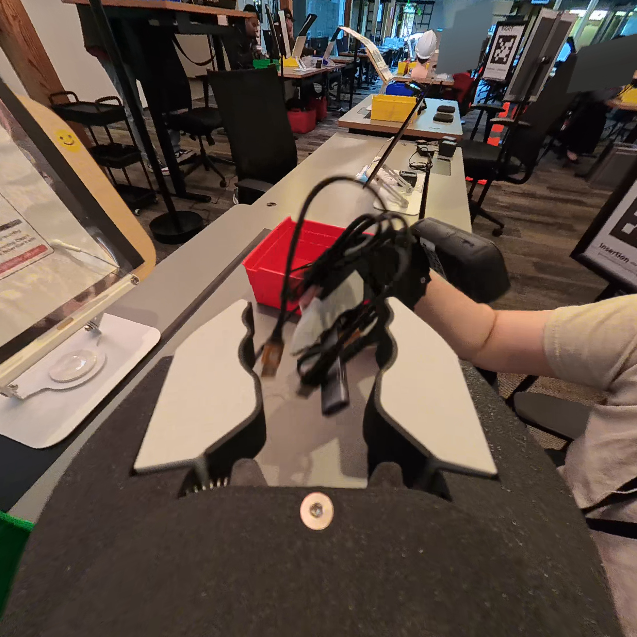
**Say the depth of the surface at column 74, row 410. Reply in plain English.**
The surface at column 74, row 410 sits about 40.0 cm away.

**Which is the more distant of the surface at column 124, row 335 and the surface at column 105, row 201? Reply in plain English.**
The surface at column 124, row 335, it's more distant.

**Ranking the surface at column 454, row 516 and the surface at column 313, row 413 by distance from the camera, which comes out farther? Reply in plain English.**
The surface at column 313, row 413 is more distant.

